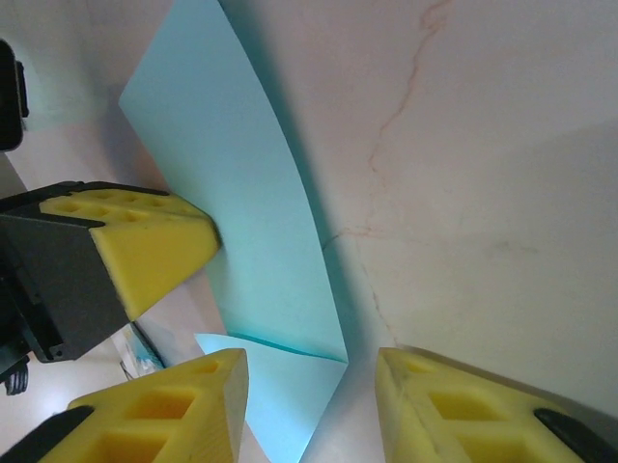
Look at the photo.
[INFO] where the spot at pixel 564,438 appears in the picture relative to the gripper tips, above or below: below
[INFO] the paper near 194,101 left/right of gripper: left
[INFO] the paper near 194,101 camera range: 12 centimetres
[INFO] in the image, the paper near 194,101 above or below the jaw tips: above
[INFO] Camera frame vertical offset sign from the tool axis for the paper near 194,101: up
